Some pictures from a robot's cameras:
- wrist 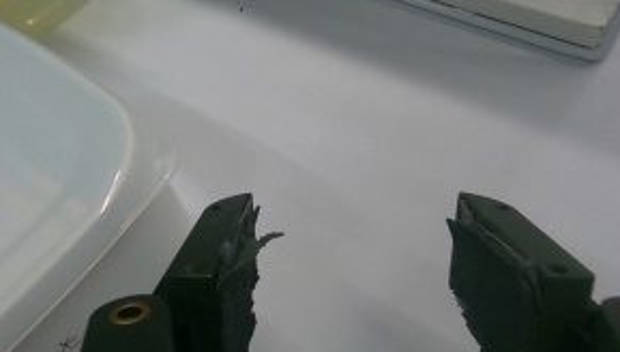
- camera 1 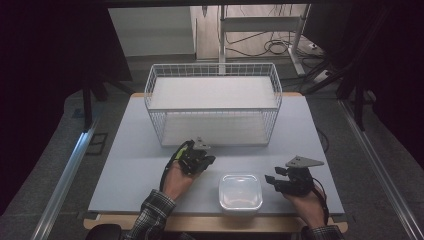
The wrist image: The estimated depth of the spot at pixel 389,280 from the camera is 15 cm.
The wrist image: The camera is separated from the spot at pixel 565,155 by 17 cm.
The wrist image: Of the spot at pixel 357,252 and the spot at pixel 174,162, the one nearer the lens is the spot at pixel 357,252.
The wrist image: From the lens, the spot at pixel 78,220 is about 18 cm away.
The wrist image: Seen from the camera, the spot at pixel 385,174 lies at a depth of 17 cm.
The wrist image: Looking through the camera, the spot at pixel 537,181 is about 16 cm away.
